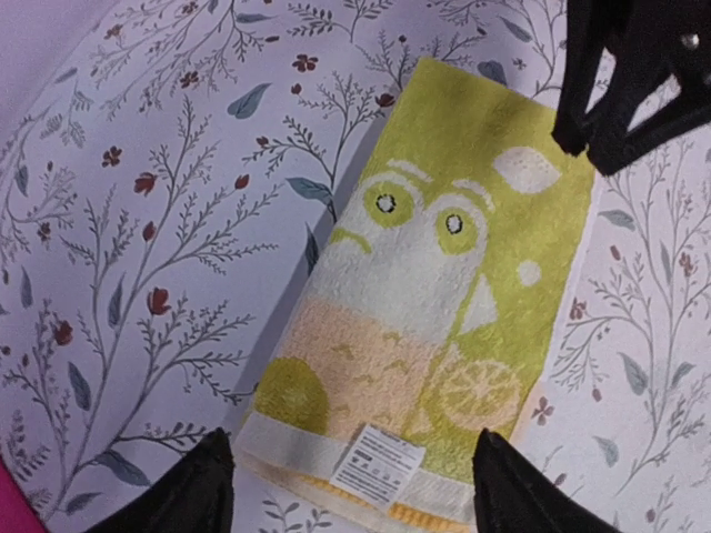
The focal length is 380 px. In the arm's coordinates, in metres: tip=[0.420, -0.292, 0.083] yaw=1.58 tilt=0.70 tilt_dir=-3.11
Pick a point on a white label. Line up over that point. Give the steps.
White label: at (379, 465)
Where the gripper would land: (356, 416)
Gap right in the picture: about 0.010 m
Gap up in the picture: about -0.024 m
Picture right, in the arm's axes = (cos(yaw), sin(yaw)) = (cos(1.58), sin(1.58)) = (-0.009, 1.000)
Picture up, in the arm's axes = (-sin(yaw), cos(yaw)) = (-1.000, -0.009)
Move = gap right * picture right + gap up * picture up = 0.010 * (-0.009, 1.000) + (-0.024) * (-1.000, -0.009) = (0.024, 0.010) m
Goal = tip + move = (0.420, -0.292) + (0.024, 0.010) = (0.444, -0.282) m
Distance to move = sqrt(0.024^2 + 0.010^2) = 0.026 m
Lined up to begin with (within 0.02 m)? 0.026 >= 0.02, so no
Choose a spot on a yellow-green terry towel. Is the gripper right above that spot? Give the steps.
Yellow-green terry towel: at (418, 335)
Where the gripper would land: (356, 416)
Gap right in the picture: about 0.027 m
Gap up in the picture: about 0.036 m
Picture right, in the arm's axes = (cos(yaw), sin(yaw)) = (cos(1.58), sin(1.58)) = (-0.009, 1.000)
Picture up, in the arm's axes = (-sin(yaw), cos(yaw)) = (-1.000, -0.009)
Move = gap right * picture right + gap up * picture up = 0.027 * (-0.009, 1.000) + 0.036 * (-1.000, -0.009) = (-0.036, 0.027) m
Goal = tip + move = (0.420, -0.292) + (-0.036, 0.027) = (0.384, -0.265) m
Distance to move = sqrt((-0.036)^2 + 0.027^2) = 0.045 m
Lined up (within 0.02 m)? 0.045 >= 0.02, so no
